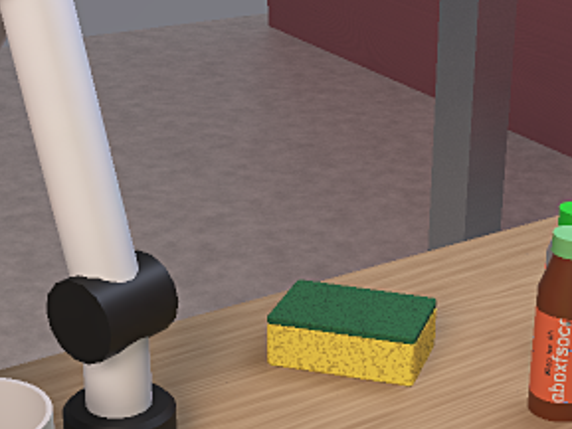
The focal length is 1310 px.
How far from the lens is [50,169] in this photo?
2.584ft

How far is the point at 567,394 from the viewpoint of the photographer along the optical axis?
2.880ft

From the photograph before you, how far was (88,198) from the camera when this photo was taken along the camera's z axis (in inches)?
31.00

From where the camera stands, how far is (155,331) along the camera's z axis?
2.711ft

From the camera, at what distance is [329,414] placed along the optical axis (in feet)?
2.95
